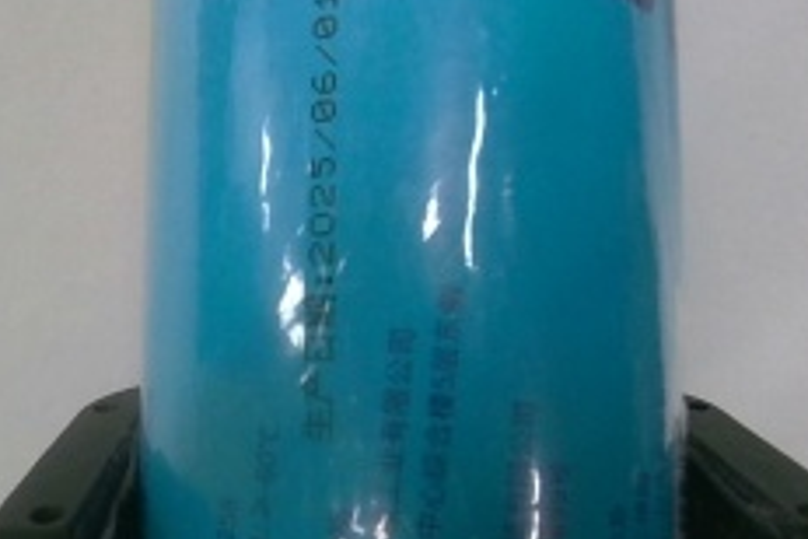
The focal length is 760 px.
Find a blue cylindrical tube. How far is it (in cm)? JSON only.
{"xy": [414, 428], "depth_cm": 6.3}
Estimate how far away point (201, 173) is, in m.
0.071
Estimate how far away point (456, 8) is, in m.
0.063
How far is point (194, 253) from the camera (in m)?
0.071
